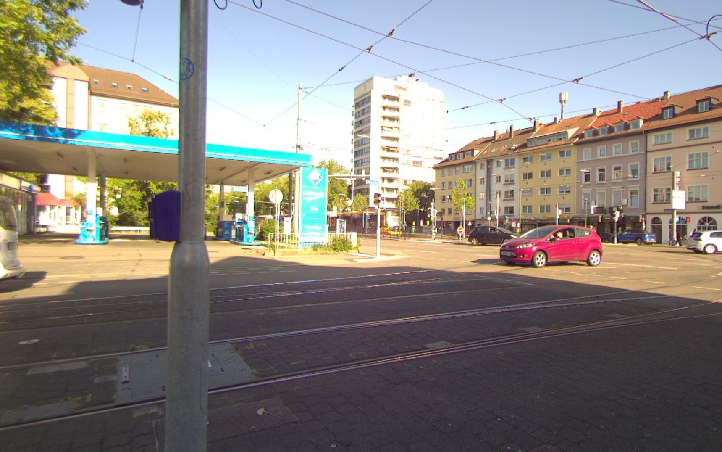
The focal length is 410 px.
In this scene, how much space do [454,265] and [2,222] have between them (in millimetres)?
11318

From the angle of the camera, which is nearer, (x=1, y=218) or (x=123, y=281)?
(x=1, y=218)

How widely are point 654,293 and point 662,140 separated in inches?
2193

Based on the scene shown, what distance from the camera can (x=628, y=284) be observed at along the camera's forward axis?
9606 millimetres

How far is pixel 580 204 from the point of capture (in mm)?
61671

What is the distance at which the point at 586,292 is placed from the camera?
844 cm

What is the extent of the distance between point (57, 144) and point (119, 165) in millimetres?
7299

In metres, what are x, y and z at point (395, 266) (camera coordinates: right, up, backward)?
(1.12, -1.25, -13.36)

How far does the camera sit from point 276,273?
1124cm

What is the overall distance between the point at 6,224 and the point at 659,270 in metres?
16.8

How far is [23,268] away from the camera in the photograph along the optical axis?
26.0 feet

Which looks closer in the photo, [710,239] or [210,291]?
[210,291]

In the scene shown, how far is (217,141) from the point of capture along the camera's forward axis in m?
21.7

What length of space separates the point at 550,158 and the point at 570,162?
342 centimetres

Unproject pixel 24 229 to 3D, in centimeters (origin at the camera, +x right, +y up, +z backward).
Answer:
(-636, -7, -797)

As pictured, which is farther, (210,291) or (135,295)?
(210,291)

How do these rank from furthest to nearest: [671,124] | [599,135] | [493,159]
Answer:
[493,159]
[599,135]
[671,124]

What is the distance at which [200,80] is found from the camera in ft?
5.61

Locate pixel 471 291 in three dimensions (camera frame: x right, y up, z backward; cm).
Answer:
(221, -126, -824)

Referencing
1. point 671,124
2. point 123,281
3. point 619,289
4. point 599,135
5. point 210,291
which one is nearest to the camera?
point 210,291

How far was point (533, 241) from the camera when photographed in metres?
14.6

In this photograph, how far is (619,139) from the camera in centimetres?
5677

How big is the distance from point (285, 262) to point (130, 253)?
6378 millimetres
